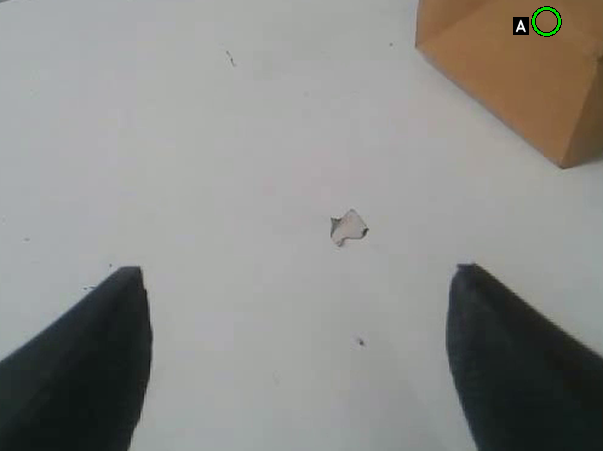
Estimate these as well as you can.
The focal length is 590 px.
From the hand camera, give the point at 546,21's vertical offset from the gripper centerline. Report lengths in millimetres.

Shift 28 mm up to line up.

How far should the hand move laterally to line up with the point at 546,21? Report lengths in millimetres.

It comes to 122 mm to the right.

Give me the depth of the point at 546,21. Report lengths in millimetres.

Close to 290 mm.

